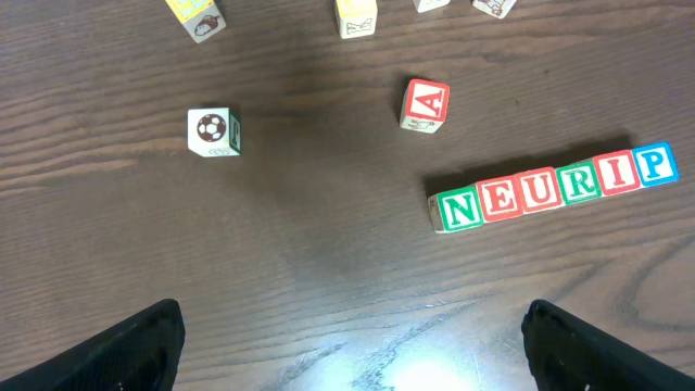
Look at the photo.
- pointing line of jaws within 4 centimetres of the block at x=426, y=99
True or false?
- False
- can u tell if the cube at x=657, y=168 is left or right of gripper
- Easy: right.
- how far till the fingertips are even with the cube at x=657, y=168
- 17.0 centimetres in the pointing direction.
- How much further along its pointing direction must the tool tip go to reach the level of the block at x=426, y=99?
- Approx. 19.4 centimetres.
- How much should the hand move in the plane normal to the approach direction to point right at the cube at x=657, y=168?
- The gripper should go 22.7 centimetres right and 2.3 centimetres down.
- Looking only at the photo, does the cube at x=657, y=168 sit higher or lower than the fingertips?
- The cube at x=657, y=168 is higher in the photo.
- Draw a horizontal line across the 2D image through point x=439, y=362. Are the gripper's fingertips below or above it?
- In the 2D image, the gripper's fingertips are above point x=439, y=362.
